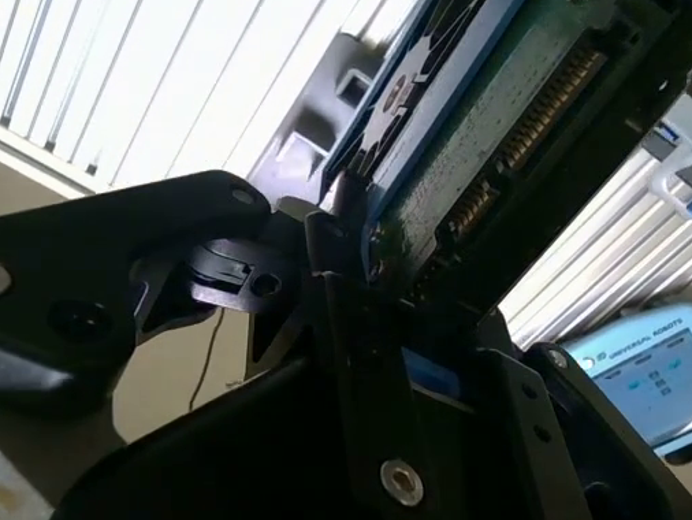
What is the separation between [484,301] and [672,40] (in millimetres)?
56

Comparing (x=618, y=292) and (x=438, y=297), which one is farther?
(x=618, y=292)

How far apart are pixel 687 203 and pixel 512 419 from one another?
0.326 metres

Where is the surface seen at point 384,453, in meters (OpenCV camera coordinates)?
(0.005, 0.025, 0.070)

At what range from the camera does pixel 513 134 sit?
0.096 m

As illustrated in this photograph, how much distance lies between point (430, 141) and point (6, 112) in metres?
0.511

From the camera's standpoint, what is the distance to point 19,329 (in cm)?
6.6

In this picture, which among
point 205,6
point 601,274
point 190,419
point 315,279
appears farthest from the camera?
point 601,274

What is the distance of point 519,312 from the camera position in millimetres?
575

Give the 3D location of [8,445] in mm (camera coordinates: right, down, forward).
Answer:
(-38, 21, 62)

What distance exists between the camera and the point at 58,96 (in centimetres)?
48.7

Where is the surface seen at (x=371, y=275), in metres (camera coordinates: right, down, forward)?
(0.006, 0.003, 0.121)

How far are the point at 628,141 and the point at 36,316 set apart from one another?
94 mm

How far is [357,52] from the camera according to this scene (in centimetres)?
43.4

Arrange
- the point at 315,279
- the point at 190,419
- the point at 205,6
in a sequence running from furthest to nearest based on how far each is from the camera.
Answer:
the point at 205,6, the point at 315,279, the point at 190,419

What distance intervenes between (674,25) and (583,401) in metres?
0.071

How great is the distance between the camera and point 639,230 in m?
0.507

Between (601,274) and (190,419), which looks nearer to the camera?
(190,419)

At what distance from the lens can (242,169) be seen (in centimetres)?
51.5

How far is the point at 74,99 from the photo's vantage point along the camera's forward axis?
1.601ft

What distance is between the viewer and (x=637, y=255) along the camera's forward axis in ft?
1.711

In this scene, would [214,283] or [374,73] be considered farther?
[374,73]

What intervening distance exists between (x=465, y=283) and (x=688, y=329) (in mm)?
561
